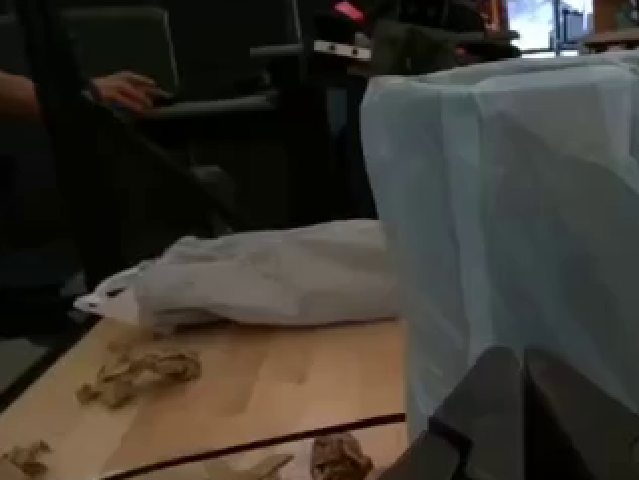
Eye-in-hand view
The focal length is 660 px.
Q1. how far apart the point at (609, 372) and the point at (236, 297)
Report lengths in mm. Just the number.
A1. 473

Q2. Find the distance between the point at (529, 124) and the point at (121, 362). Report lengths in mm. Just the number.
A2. 526

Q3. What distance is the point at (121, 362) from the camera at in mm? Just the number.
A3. 628

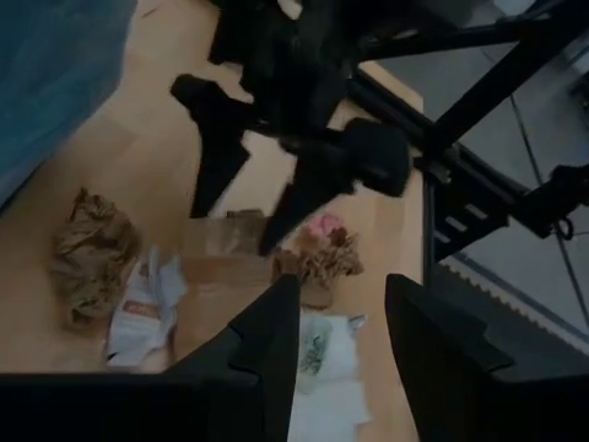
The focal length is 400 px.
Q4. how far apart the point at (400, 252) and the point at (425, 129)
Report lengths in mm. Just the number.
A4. 261

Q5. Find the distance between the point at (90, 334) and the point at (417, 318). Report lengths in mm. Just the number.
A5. 239

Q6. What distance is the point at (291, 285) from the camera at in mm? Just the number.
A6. 98

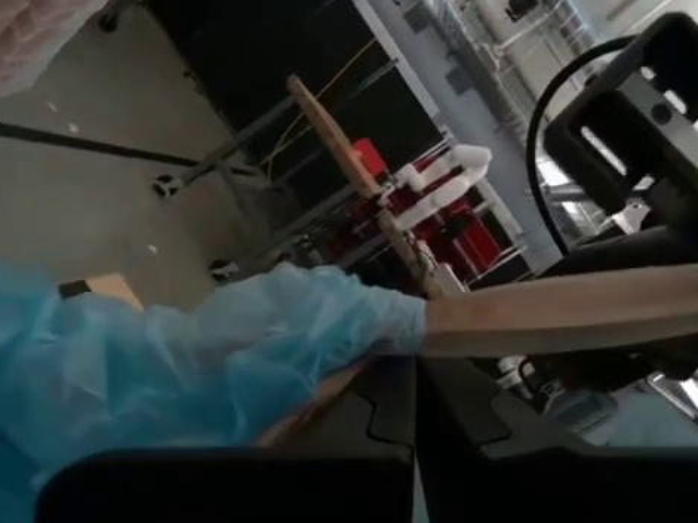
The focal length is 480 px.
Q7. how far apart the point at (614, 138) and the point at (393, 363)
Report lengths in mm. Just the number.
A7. 110

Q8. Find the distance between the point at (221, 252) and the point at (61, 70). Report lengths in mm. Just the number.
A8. 1317

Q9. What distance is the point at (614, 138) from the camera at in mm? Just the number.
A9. 144

